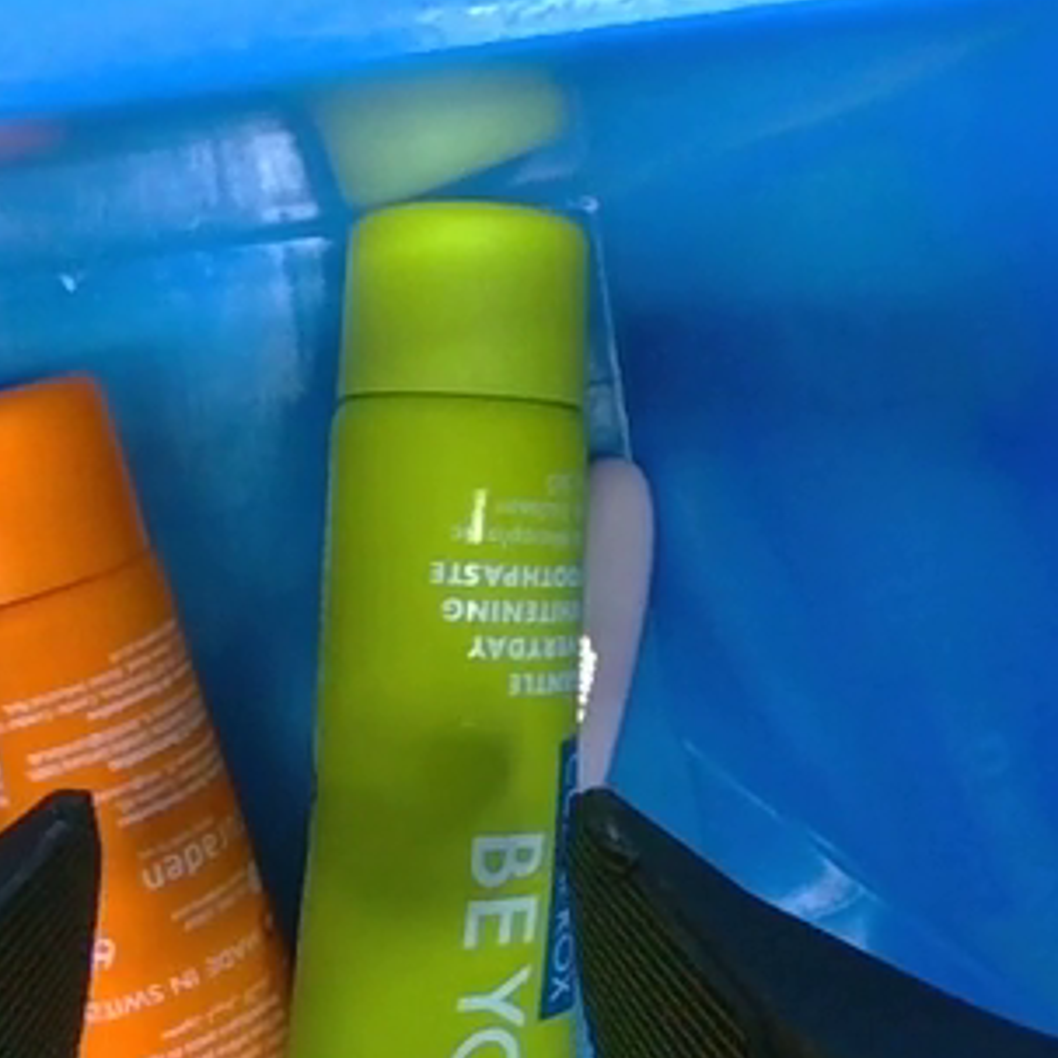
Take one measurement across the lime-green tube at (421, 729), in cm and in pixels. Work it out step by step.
Actual size ≈ 2.9 cm
Edges: (316, 728), (574, 732)
Size in pixels = √((574 − 316)² + (732 − 728)²) = 258 px
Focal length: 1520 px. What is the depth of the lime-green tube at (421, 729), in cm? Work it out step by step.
Distance = focal length × actual size ÷ size in pixels = 1520 × 2.9 ÷ 258 = 17.1 cm
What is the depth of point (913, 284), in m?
0.122
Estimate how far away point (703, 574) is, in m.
0.187
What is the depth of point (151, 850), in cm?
16.8
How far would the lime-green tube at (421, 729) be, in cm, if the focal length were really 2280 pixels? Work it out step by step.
Distance = focal length × actual size ÷ size in pixels = 2280 × 2.9 ÷ 258 = 25.6 cm
